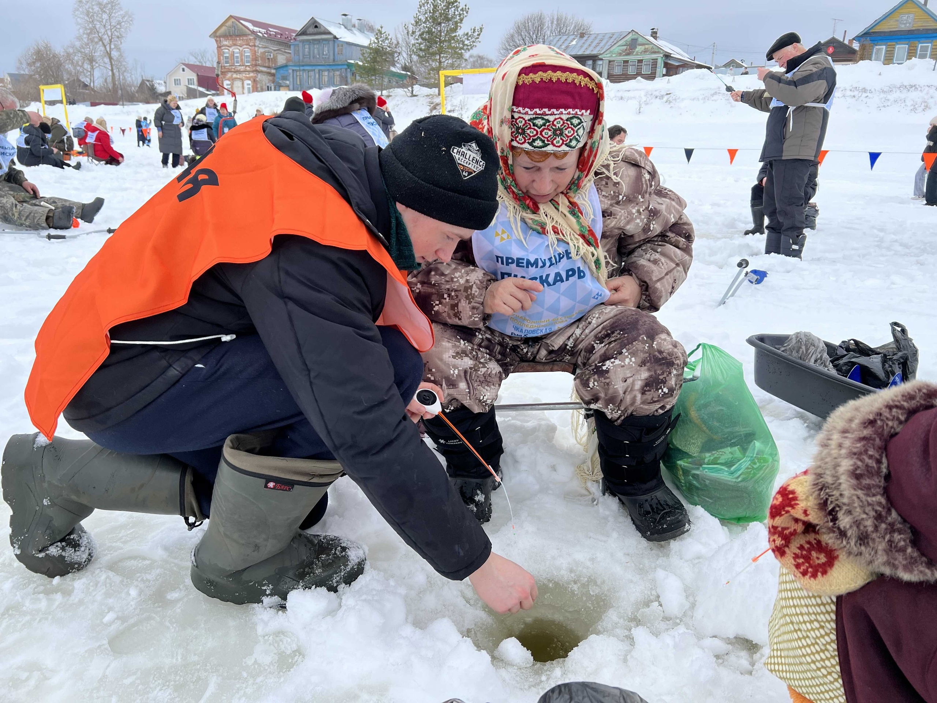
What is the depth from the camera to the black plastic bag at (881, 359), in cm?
219.7
